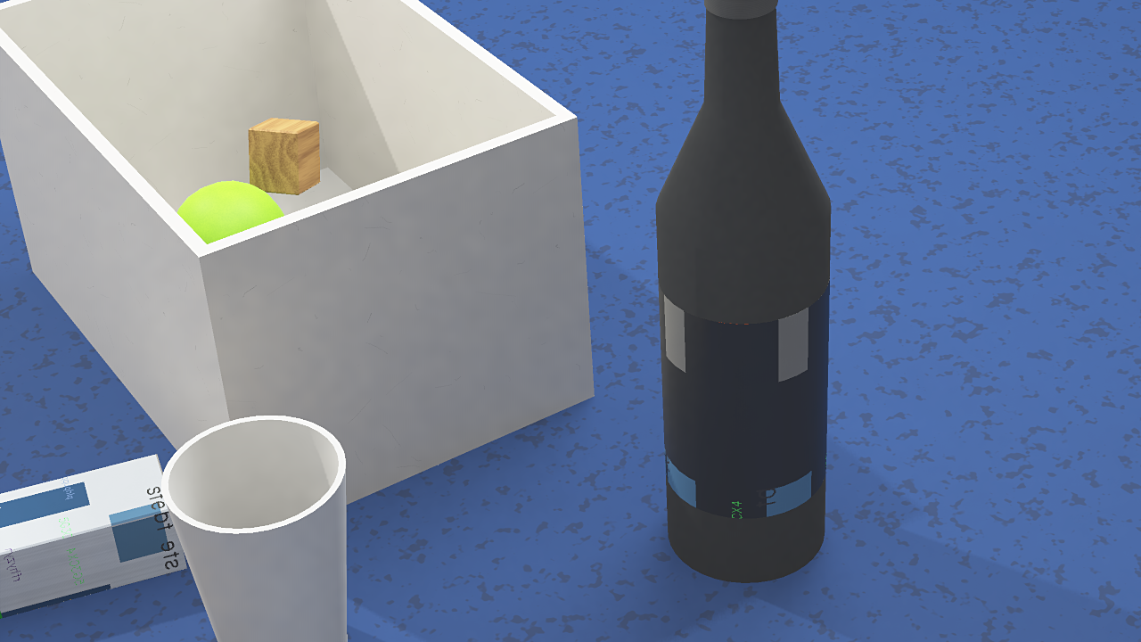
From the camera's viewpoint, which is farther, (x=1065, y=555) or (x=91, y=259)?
(x=91, y=259)

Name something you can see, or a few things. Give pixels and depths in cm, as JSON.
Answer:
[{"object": "cup", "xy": [274, 560], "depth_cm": 89.2}]

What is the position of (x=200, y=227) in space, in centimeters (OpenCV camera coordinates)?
(-19.4, -4.9, 110.4)

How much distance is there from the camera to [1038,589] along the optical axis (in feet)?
3.21

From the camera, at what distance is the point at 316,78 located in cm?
127.9

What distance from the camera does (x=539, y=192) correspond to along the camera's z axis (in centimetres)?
102.8

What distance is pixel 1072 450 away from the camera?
1.06 metres

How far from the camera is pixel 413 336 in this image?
1027 millimetres

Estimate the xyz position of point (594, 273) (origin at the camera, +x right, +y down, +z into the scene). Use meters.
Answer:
(0.014, -0.027, 1.211)

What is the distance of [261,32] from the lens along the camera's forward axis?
49.03 inches

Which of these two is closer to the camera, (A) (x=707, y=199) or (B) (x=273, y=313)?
(A) (x=707, y=199)

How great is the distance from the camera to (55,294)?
121.4 centimetres

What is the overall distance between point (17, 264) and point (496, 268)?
1.192 feet

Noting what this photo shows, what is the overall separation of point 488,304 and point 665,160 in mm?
295

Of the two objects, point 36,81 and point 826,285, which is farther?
point 36,81

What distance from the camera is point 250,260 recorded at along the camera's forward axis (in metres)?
0.95

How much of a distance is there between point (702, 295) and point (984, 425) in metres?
0.24

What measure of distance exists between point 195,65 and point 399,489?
1.042 ft
